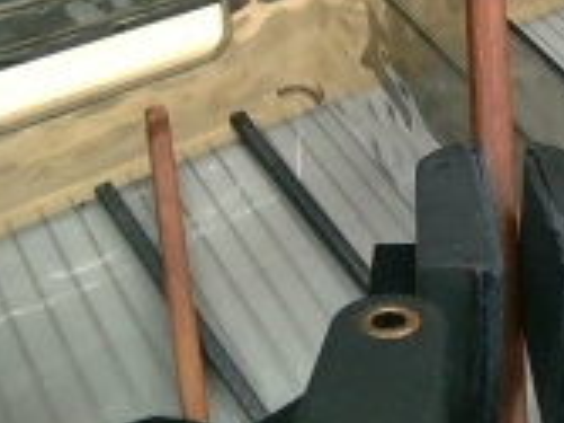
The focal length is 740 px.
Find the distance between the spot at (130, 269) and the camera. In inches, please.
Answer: 10.0 in, roughly.
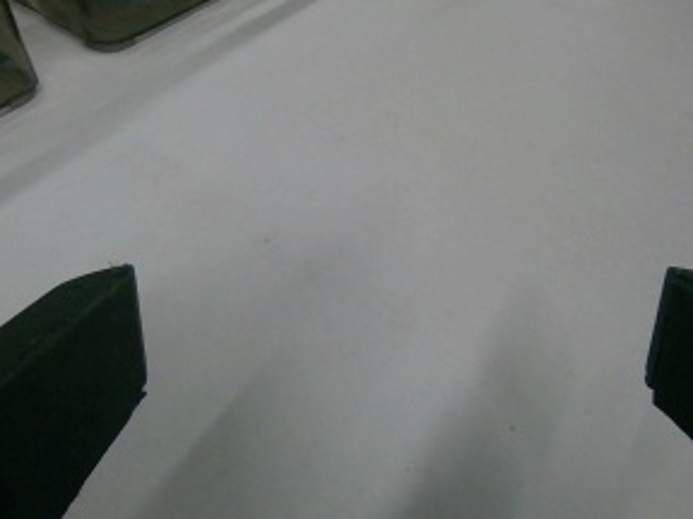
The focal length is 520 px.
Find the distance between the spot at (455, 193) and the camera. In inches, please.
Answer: 6.8 in, roughly.
